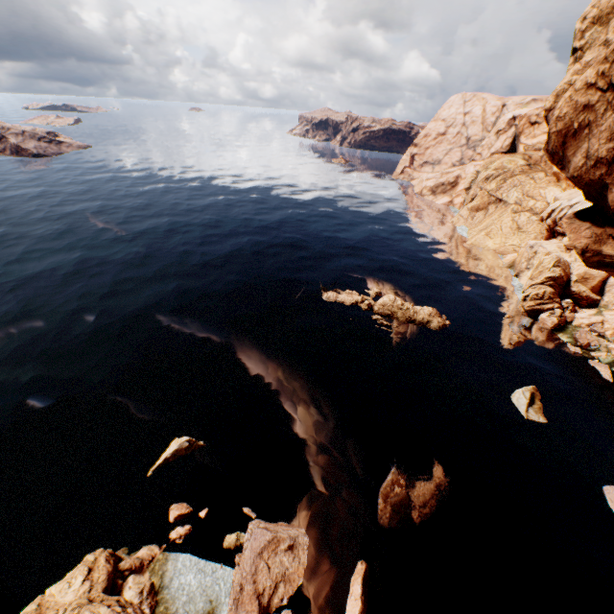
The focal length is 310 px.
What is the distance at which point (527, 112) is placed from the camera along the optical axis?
78250 mm

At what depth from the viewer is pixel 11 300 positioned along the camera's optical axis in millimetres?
40062

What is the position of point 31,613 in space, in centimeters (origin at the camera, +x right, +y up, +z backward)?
(-1422, -1580, -1583)

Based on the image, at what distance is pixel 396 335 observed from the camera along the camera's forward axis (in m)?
39.4

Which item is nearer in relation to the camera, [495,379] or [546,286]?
[495,379]

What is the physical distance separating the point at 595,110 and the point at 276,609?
31.8 m

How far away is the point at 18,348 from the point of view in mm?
33312

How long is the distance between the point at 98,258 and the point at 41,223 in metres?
22.5

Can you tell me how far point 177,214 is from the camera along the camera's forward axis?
6956cm

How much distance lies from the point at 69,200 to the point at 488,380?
91971 millimetres

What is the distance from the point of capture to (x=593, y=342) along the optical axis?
39.2 metres

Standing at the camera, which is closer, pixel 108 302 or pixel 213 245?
pixel 108 302

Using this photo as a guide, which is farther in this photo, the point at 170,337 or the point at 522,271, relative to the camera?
the point at 522,271

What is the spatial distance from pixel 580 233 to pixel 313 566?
86.6ft

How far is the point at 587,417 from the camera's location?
1209 inches

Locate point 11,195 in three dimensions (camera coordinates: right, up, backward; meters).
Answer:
(-70.08, 26.46, -72.69)

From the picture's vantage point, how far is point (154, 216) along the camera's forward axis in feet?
222

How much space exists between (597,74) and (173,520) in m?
35.4

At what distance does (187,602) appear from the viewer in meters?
17.5

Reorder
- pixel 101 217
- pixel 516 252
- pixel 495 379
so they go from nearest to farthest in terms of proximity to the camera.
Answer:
pixel 495 379 < pixel 516 252 < pixel 101 217

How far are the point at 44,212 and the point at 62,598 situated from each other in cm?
7419

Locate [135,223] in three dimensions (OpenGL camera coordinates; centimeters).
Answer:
(-3568, 1749, -6397)

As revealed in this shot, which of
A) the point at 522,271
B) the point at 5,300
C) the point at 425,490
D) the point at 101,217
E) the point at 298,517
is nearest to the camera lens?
the point at 298,517
